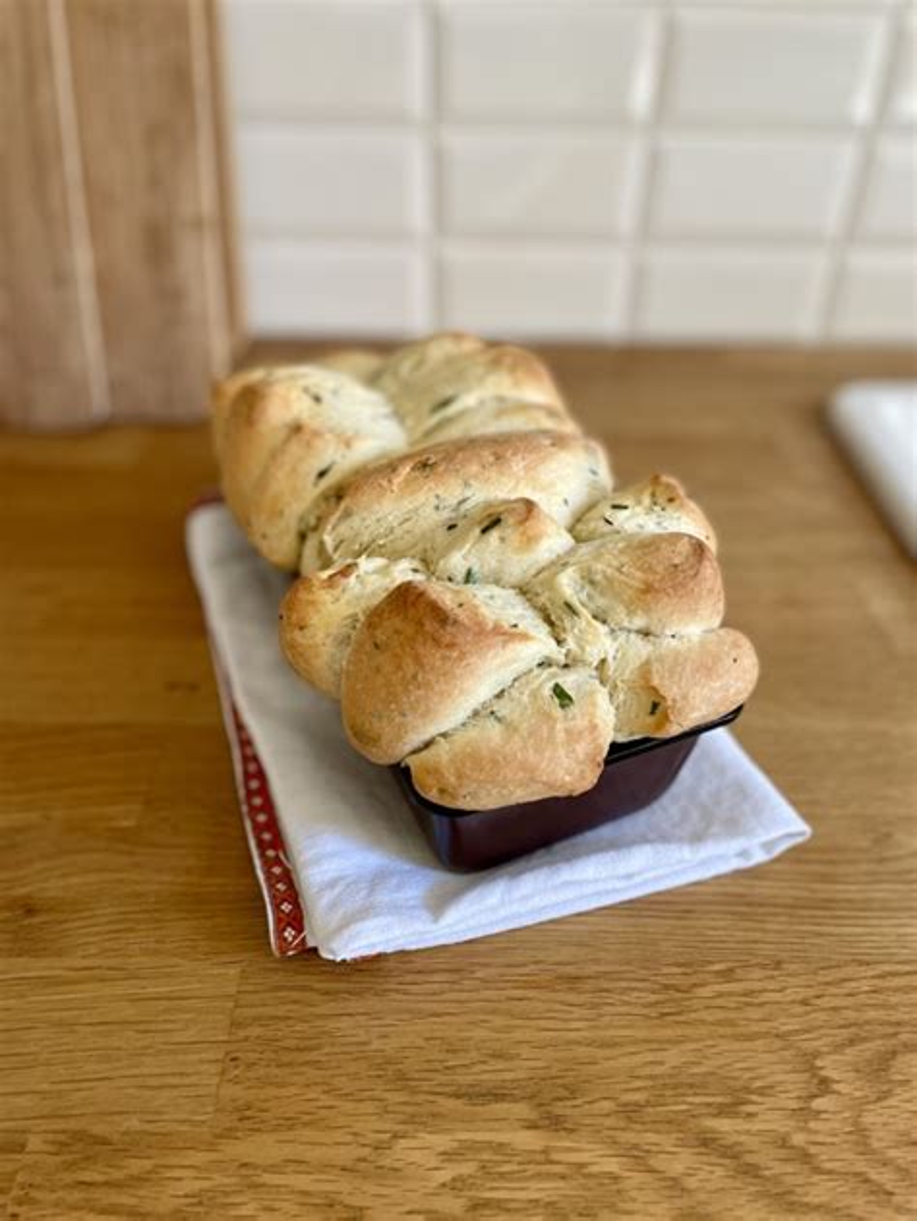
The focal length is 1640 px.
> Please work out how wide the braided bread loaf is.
0.132m
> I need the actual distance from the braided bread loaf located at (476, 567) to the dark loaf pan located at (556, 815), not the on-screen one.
0.092m
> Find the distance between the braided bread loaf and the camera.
0.573m
